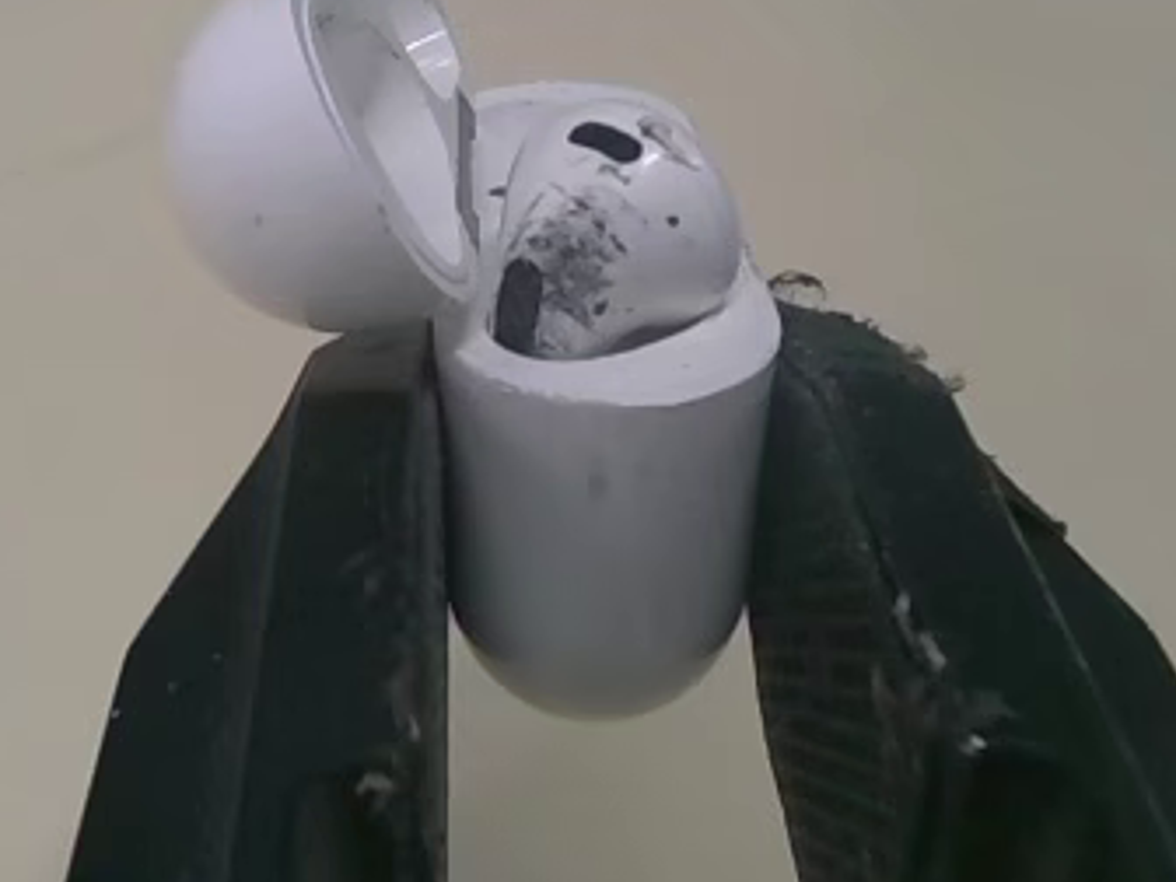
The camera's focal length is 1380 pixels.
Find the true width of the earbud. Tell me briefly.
roughly 1.4 cm
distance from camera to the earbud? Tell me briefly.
Looks like 7.6 cm.
